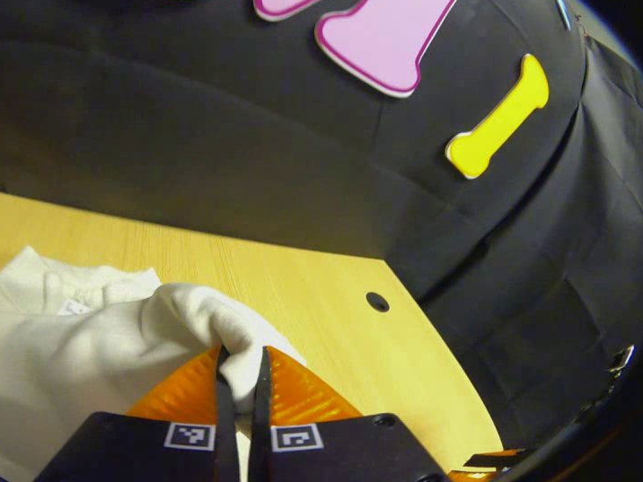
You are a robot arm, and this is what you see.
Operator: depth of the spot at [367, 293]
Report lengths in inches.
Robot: 19.6 inches
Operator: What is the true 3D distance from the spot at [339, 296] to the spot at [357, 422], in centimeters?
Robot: 37.6 centimeters
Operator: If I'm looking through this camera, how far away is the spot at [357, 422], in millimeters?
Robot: 70 millimeters
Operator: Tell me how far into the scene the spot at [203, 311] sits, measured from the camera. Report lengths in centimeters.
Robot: 14.3 centimeters
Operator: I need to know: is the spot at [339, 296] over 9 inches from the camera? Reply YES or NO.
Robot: YES
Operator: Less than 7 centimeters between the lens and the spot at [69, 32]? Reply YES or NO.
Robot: NO
